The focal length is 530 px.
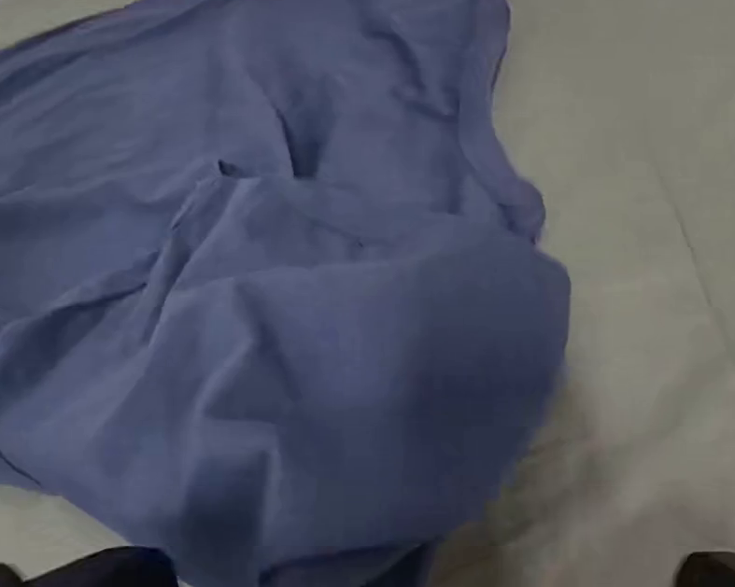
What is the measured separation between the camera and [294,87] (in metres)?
0.29

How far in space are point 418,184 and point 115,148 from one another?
18.4cm

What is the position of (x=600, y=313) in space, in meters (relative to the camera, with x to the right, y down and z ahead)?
(0.080, 0.007, 0.170)

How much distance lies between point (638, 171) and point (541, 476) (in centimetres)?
14.6

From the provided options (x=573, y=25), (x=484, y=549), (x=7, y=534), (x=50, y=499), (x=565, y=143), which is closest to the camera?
(x=484, y=549)

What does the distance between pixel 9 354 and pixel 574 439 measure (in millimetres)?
270

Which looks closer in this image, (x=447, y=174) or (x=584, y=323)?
(x=584, y=323)

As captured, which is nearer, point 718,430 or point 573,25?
point 718,430

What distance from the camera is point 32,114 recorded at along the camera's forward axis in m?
0.34

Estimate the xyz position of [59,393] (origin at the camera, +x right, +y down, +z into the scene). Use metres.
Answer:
(-0.154, 0.048, 0.235)

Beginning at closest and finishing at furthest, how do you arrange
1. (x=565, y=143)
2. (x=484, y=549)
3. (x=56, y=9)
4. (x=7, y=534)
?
(x=484, y=549) → (x=7, y=534) → (x=565, y=143) → (x=56, y=9)

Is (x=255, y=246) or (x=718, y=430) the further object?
(x=255, y=246)

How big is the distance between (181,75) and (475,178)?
0.22 meters

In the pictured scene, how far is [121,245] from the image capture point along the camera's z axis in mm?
231

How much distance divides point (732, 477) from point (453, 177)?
0.16 m

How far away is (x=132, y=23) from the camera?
0.40 meters

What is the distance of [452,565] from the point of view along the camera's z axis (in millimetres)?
132

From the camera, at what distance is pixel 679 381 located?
0.15 metres

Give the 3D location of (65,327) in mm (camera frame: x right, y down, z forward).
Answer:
(-162, 17, 258)

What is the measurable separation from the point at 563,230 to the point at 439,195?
0.05m

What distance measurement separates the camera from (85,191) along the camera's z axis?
25.4cm

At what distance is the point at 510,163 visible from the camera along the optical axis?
0.22 meters

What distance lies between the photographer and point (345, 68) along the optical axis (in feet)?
0.96
